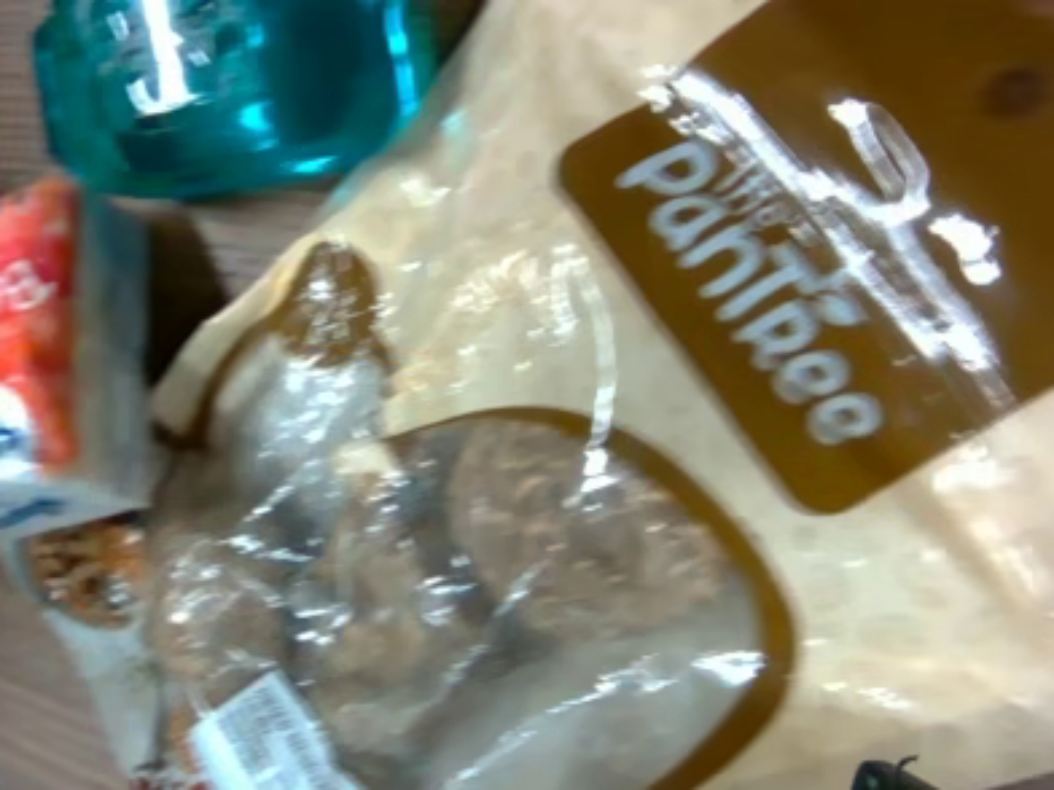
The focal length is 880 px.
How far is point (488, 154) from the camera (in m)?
0.152
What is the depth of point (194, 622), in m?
0.190
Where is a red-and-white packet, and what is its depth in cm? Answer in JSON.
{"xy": [20, 417], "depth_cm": 17.0}
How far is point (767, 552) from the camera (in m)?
0.128
